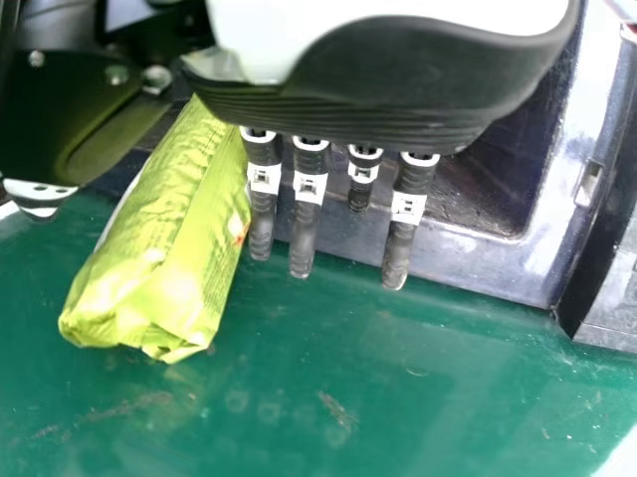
Looking at the surface at (576,58) and the surface at (145,452), the camera sits closer to the surface at (145,452).
Weighing the surface at (542,221) against the surface at (384,360) for camera distance, the nearer is the surface at (384,360).
The direct distance between the surface at (613,78) and the surface at (48,391) works out to 291 millimeters.
Of the surface at (48,391) and the surface at (580,155), the one sitting further away is the surface at (580,155).
In camera coordinates, the surface at (613,78) has a depth of 150 millimeters.
